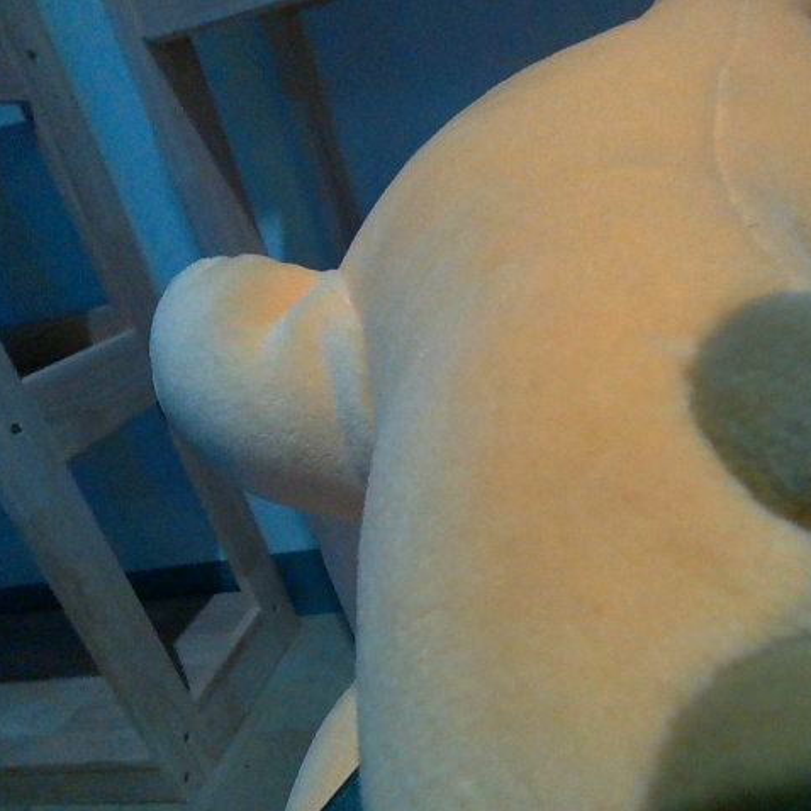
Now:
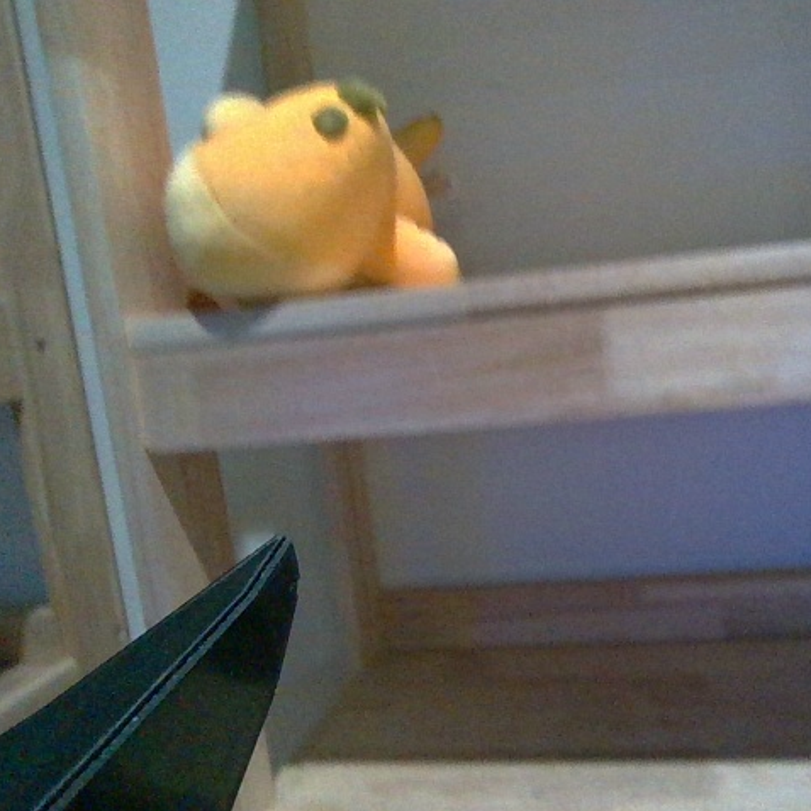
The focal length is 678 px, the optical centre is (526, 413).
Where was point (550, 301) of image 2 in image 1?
out of view
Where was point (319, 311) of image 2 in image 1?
out of view
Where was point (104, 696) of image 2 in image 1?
on the gripper
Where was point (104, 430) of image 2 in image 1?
out of view
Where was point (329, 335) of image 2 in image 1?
out of view
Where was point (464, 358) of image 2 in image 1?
out of view
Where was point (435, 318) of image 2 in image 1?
out of view
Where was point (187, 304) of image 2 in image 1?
out of view
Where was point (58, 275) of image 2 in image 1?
out of view
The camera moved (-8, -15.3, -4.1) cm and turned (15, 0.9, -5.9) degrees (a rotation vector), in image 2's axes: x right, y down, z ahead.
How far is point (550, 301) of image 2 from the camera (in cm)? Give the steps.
In image 1: out of view, so can't triangulate
Estimated depth ≈ 30.8 cm
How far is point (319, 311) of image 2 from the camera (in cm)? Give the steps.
In image 1: out of view, so can't triangulate
Estimated depth ≈ 32.4 cm
